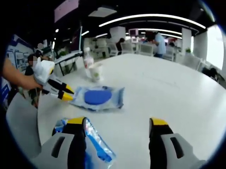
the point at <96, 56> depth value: 4417 mm
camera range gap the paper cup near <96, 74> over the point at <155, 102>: 119 mm
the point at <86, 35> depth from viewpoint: 4423 mm
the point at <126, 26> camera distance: 4363 mm
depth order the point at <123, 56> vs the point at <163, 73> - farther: The point at <123, 56>
